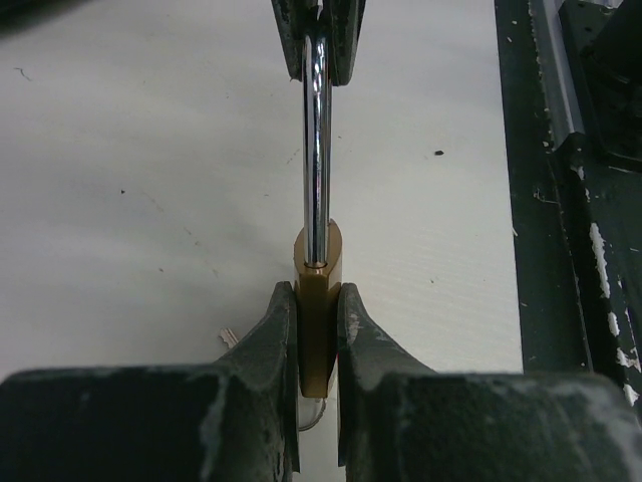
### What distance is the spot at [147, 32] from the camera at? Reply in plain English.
Relative to the camera, the spot at [147, 32] sits at a depth of 28 cm.

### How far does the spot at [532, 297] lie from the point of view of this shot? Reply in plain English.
From the viewpoint of this photo, the spot at [532, 297] is 21 cm away.

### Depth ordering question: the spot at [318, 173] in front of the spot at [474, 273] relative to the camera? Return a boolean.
True

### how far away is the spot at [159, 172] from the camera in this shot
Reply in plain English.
The camera sees the spot at [159, 172] at a depth of 21 cm.

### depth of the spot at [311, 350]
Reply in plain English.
The range from the camera to the spot at [311, 350] is 12 cm.

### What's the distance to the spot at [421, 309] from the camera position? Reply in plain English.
Measured from the camera, the spot at [421, 309] is 19 cm away.

